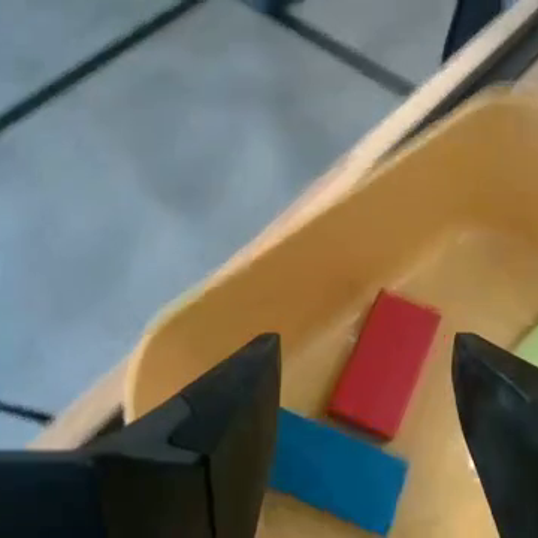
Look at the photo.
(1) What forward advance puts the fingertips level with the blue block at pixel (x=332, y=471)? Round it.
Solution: 5 centimetres
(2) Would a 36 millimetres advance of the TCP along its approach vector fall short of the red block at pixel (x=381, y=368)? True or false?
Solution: True
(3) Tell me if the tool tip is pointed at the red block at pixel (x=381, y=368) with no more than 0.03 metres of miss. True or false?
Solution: False
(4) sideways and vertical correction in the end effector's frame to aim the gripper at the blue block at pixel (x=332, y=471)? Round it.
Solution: Left: 1 centimetre / down: 8 centimetres
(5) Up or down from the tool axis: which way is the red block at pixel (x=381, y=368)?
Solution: Down
